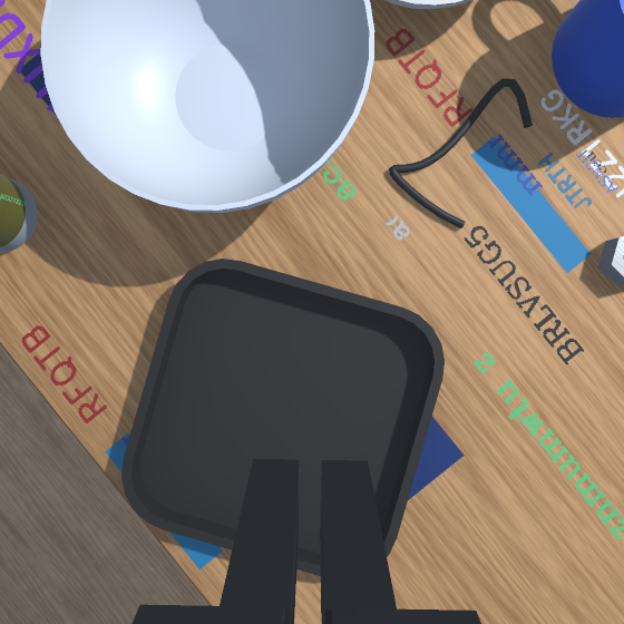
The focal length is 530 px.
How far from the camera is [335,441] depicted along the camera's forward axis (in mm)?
364

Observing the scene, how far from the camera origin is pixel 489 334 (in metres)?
0.37

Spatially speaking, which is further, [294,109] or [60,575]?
[60,575]

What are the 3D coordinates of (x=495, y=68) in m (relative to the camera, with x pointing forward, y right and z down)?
(0.366, 0.127, -0.168)

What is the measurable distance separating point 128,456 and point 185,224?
0.526 feet

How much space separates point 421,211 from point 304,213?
8.1cm

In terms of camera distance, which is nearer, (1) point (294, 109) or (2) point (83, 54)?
(2) point (83, 54)

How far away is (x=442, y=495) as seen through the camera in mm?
366

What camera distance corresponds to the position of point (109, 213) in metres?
0.37

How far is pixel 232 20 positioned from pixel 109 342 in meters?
0.24

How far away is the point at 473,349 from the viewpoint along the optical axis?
14.41 inches

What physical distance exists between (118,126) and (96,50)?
46 mm

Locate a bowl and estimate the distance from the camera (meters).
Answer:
[207, 91], 0.365 meters

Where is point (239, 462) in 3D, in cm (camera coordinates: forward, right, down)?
(36.5, -5.0, 10.4)

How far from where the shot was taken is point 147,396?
348 mm

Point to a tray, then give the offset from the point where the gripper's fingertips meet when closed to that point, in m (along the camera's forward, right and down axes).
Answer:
(276, 400), offset (0.238, -0.024, 0.017)

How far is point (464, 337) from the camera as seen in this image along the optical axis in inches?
14.41

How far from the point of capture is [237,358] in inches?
14.37

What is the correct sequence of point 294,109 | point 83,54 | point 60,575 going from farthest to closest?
point 60,575, point 294,109, point 83,54
